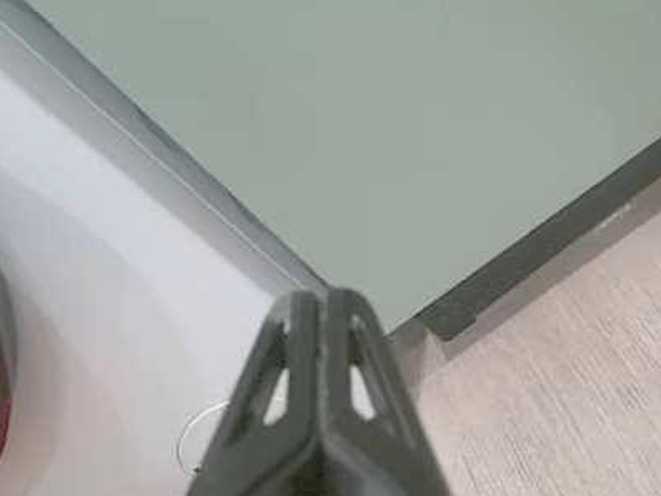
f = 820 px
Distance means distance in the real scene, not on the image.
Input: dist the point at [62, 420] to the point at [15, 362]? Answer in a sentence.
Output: I get 7 cm.
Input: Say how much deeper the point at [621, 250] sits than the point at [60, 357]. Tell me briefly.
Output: About 10 cm further away.
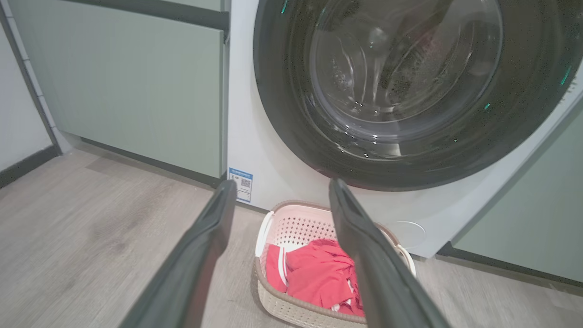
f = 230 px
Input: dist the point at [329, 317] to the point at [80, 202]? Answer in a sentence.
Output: I get 75 cm.
